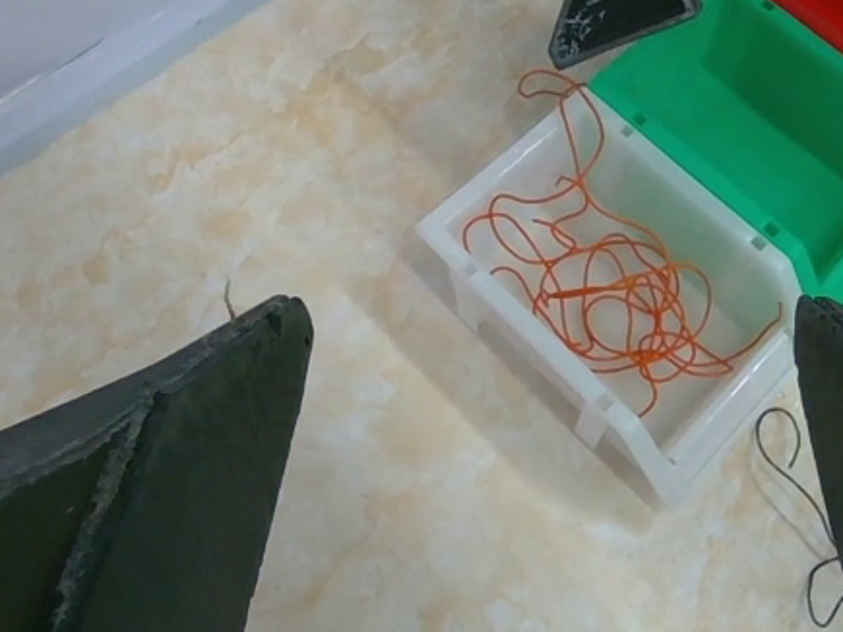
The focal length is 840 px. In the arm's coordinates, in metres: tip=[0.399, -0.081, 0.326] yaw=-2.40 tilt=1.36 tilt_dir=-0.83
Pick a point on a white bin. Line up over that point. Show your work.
White bin: pixel (669, 442)
Where the gripper would land: (557, 540)
Error right in the picture ≈ 0.055 m
Error up in the picture ≈ 0.039 m
Picture right, in the arm's axes = (cos(yaw), sin(yaw)) = (cos(-2.40), sin(-2.40)) = (-0.737, -0.675)
Picture up, in the arm's axes = (-sin(yaw), cos(yaw)) = (0.675, -0.737)
Move = error right · picture right + error up · picture up = 0.055 · (-0.737, -0.675) + 0.039 · (0.675, -0.737) = (-0.014, -0.066) m
New position = tip + move = (0.399, -0.081) + (-0.014, -0.066) = (0.385, -0.147) m
Length of the move = √((-0.014)² + (-0.066)²) = 0.067 m
Lined up to begin with (within 0.02 m)? 0.067 ≥ 0.02, so no
